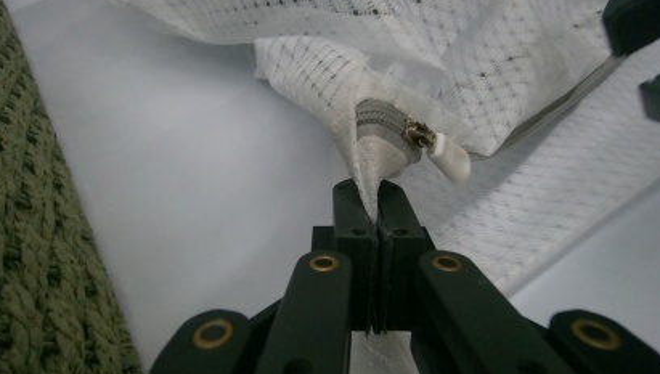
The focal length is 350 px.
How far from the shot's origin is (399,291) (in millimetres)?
67

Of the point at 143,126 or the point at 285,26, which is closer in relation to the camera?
the point at 285,26

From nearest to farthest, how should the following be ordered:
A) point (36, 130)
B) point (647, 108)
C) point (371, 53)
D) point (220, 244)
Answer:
point (647, 108)
point (371, 53)
point (220, 244)
point (36, 130)

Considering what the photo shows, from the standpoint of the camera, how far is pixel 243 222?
145 millimetres

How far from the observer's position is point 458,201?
0.456 feet

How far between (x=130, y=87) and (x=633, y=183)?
9.94 inches

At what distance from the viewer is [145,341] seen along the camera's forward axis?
0.400 ft

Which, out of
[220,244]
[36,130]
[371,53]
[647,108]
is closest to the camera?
[647,108]

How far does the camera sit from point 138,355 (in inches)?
4.65

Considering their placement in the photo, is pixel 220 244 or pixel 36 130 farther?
pixel 36 130

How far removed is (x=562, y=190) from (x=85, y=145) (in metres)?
0.225

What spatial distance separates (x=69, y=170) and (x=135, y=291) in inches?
3.22

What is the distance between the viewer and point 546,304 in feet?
0.381

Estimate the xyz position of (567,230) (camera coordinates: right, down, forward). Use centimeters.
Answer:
(8.8, 1.6, 12.8)

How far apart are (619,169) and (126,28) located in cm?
29.7

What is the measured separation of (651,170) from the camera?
0.139 meters

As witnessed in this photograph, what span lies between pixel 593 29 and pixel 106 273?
10.10 inches

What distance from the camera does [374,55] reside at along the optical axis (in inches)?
4.56

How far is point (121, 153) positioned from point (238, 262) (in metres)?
0.092

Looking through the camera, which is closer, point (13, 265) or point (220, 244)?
point (13, 265)

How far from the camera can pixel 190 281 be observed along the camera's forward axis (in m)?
0.133

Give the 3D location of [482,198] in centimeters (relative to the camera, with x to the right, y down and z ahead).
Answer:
(6.1, 0.4, 13.9)

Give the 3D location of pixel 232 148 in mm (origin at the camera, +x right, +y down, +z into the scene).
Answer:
(-47, -19, 169)
